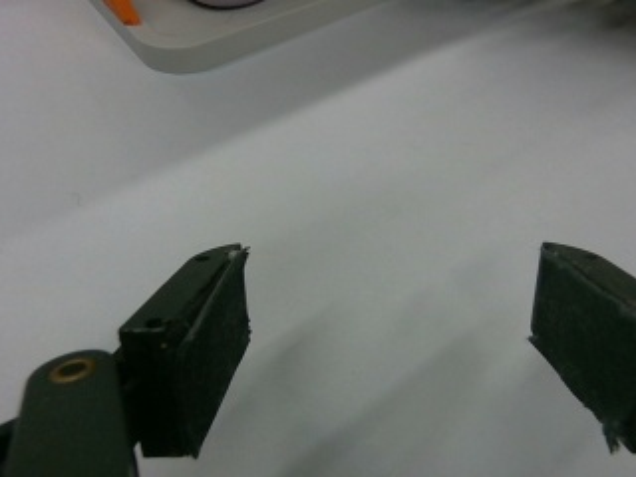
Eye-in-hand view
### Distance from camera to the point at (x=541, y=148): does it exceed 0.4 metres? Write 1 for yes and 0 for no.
0

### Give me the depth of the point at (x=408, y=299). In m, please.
0.128 metres

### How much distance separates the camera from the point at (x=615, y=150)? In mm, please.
162 millimetres

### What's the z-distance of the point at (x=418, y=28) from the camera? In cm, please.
21.3 centimetres

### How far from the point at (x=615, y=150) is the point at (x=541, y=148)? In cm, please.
3.1 centimetres

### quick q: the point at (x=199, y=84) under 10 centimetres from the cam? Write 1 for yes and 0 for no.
0

